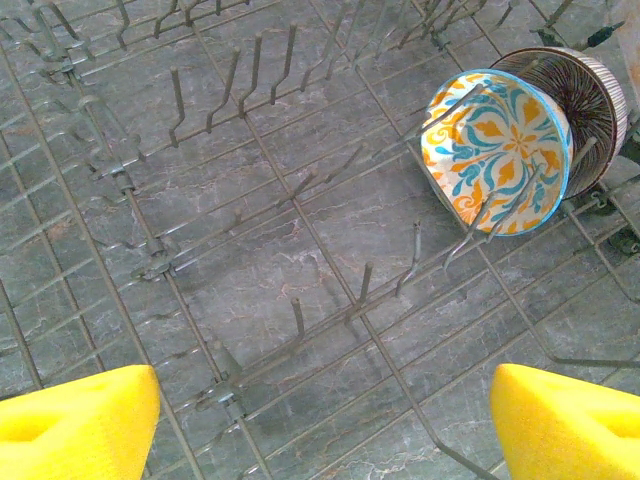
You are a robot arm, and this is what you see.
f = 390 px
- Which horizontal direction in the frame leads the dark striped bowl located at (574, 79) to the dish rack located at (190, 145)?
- Left.
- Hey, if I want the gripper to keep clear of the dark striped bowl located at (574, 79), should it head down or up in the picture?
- Down.
